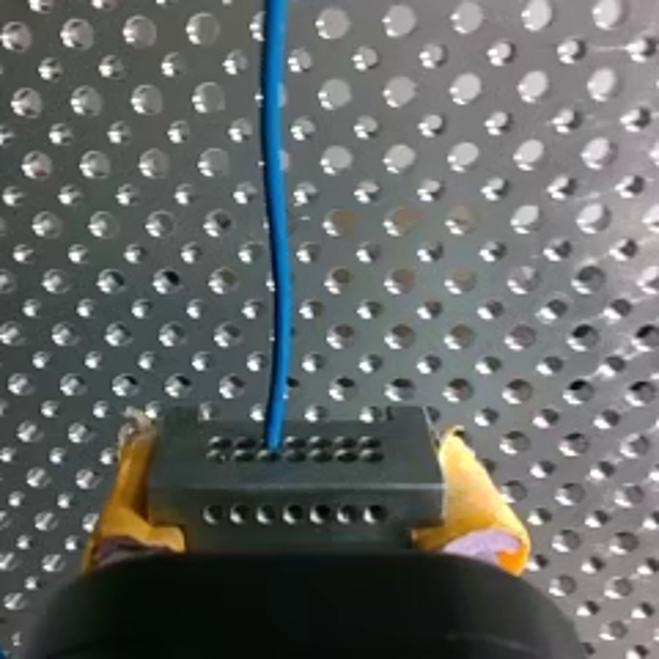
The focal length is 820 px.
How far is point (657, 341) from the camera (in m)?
0.276
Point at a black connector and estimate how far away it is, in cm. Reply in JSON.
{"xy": [295, 462], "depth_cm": 12.2}
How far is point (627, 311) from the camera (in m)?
0.272
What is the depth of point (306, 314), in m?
0.286
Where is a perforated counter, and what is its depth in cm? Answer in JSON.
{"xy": [657, 275], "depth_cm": 26.9}
